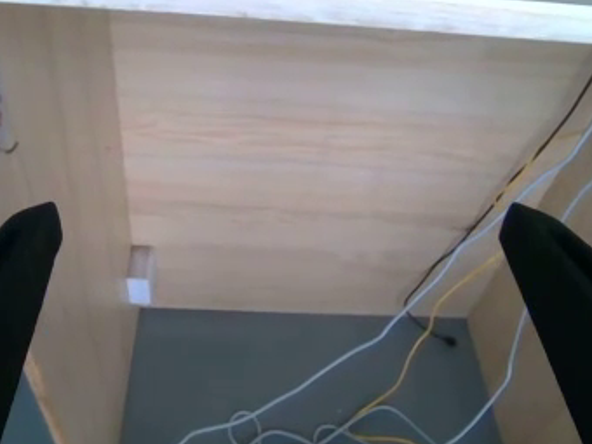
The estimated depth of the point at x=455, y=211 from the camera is 43.5 inches.
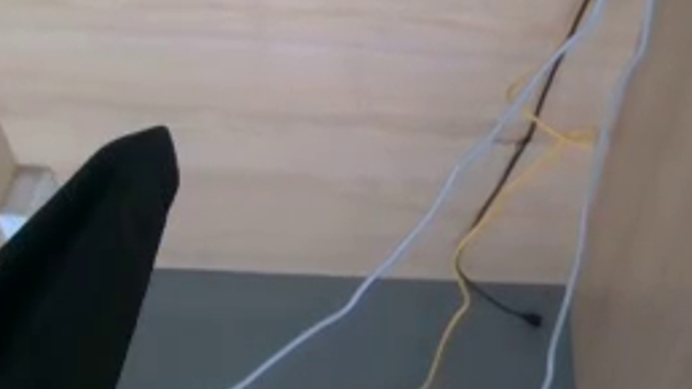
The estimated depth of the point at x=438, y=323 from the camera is 49.6 inches.
